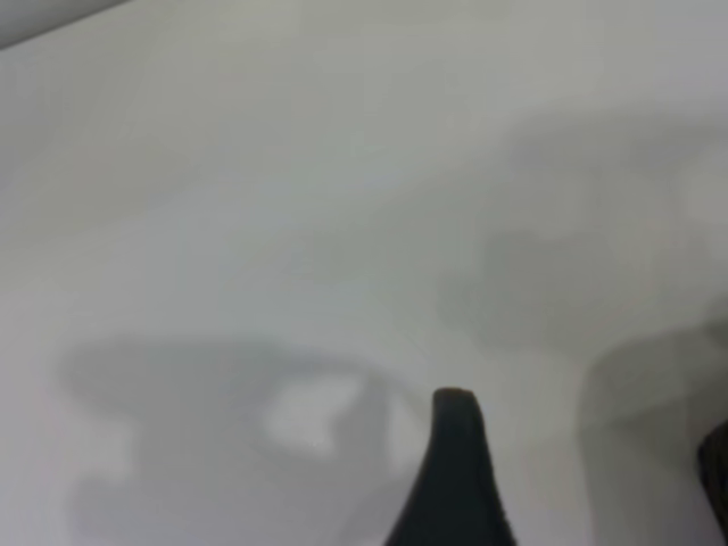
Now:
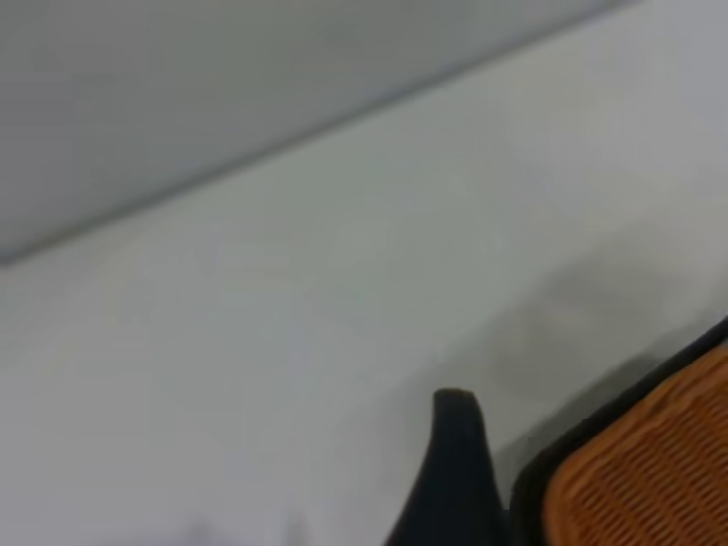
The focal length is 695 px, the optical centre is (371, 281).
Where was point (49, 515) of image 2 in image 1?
[75, 460]
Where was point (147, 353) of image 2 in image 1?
[214, 212]
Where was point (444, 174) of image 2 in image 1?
out of view
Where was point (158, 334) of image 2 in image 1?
[230, 184]
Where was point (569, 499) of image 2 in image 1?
out of view
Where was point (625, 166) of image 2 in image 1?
out of view
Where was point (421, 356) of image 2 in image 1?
[630, 232]
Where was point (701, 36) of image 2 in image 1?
out of view
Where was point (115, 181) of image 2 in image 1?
out of view
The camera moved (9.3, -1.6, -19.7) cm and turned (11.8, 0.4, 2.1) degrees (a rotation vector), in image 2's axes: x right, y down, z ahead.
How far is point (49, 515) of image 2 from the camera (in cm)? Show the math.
In image 1: (75, 460)
Lens distortion: small
With the camera's turn undone = (75, 460) rotated by (-11.8, -0.4, -2.1) degrees = (55, 637)
Disparity in y = 637 - 515 = 122 px
Pixels from centre = 637 - 281 = 356 px
Depth = (focal length × move down - pixels from centre × move ahead) / disparity = (695 × (-1.6) - 356 × (-19.7)) / 122 = (-1112 - (-7013.2)) / 122 = 5901.2 / 122 = 48.4 cm
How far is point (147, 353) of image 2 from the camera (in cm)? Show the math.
In image 1: (214, 212)
Lens distortion: small
With the camera's turn undone = (214, 212) rotated by (-11.8, -0.4, -2.1) degrees = (209, 362)
Disparity in x = 209 - 147 = 62 px
Pixels from centre = 209 - 371 = -162 px
Depth = (focal length × move right - pixels from centre × move ahead) / disparity = (695 × 9.3 - (-162) × (-19.7)) / 62 = (6463.5 - 3191.4) / 62 = 3272.1 / 62 = 52.8 cm
